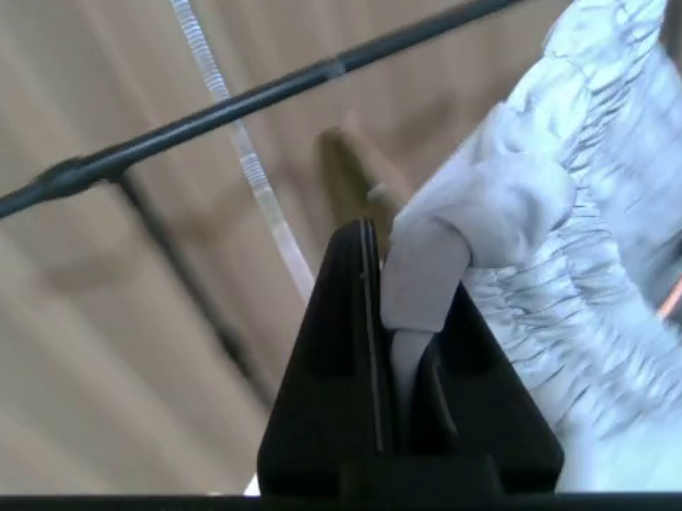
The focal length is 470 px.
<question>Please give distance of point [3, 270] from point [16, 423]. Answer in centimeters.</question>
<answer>approx 34.5 centimeters</answer>
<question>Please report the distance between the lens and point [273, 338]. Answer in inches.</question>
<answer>38.2 inches from the camera.</answer>
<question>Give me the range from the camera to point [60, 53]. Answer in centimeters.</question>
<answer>Around 58.5 centimeters.</answer>
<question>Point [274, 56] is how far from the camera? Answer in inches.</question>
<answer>I'd estimate 26.6 inches.</answer>
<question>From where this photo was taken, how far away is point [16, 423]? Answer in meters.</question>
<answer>Around 0.855 meters.</answer>
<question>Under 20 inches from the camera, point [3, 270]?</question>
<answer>No</answer>
